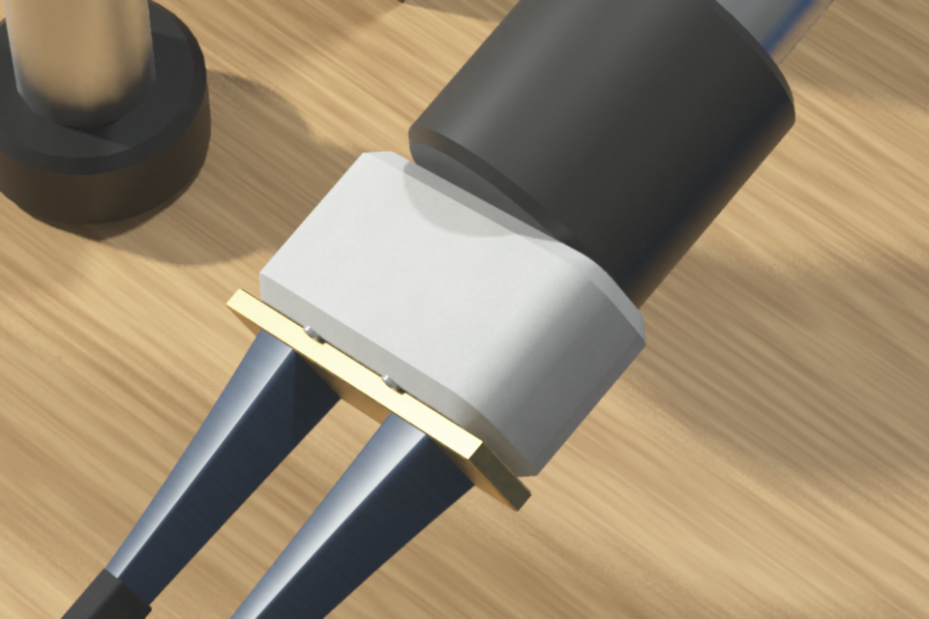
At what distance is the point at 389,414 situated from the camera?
2.656 ft

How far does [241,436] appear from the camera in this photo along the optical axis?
2.755 ft

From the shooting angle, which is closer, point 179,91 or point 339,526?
point 339,526

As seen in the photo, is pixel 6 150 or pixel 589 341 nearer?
pixel 589 341

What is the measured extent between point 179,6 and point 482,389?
450mm

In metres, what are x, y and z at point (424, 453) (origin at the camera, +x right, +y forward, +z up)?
(-0.009, 0.799, -0.033)

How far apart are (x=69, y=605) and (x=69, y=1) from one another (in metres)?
0.188

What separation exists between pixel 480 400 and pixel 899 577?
0.324m

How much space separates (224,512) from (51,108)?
12.54 inches

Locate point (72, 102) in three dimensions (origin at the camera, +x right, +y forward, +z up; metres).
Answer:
(-0.127, 1.126, 0.067)

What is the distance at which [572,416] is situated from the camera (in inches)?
31.68

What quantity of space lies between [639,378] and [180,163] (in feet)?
0.554

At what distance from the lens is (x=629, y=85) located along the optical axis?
31.97 inches

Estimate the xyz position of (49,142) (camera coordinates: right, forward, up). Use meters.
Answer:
(-0.135, 1.133, 0.055)

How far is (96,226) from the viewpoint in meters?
1.157

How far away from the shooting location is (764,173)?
1170 millimetres

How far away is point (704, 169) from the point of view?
32.37 inches

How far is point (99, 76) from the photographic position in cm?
111.8

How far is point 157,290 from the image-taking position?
114.2 centimetres

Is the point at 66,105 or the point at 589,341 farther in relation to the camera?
the point at 66,105

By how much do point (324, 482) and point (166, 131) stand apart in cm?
13.1
